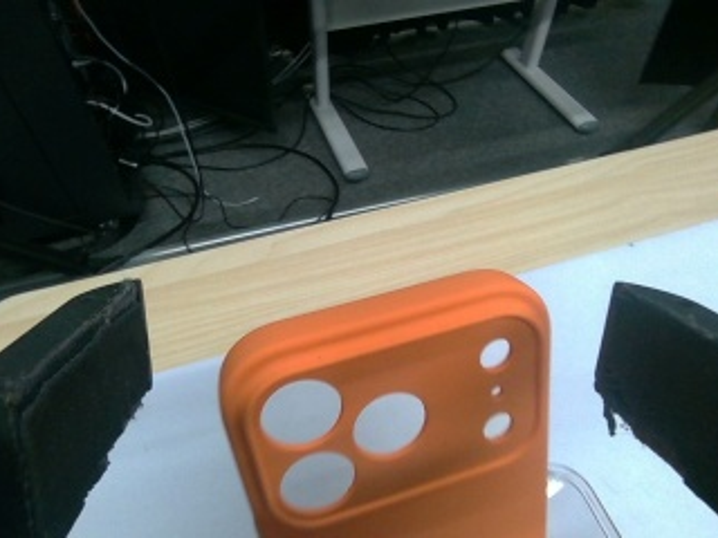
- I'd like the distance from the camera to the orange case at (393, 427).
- 9.1 inches
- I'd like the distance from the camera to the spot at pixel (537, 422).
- 4.6 inches
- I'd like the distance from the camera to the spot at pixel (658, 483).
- 8.6 inches
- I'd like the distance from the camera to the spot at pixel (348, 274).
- 12.5 inches
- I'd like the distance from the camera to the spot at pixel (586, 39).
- 73.4 inches
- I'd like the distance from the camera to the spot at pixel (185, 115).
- 58.7 inches
